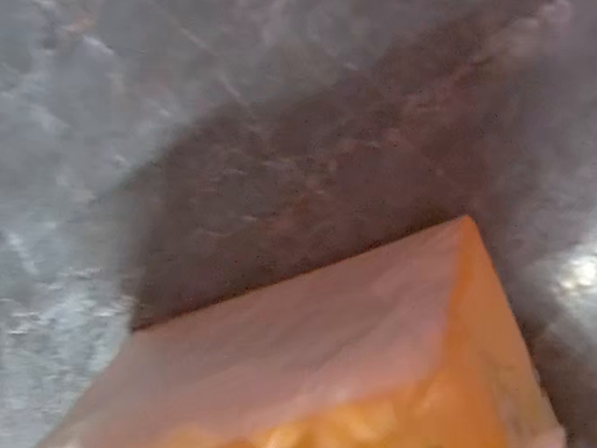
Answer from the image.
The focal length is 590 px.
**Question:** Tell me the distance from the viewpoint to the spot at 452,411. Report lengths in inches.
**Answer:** 3.4 inches

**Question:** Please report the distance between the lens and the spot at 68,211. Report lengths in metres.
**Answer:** 0.151 metres

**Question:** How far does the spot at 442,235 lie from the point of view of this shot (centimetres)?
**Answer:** 12.0 centimetres

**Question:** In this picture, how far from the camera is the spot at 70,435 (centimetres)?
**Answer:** 12.9 centimetres

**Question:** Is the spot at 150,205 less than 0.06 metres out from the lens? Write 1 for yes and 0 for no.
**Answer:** 0

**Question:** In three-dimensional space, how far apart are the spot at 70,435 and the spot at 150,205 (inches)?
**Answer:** 1.9 inches

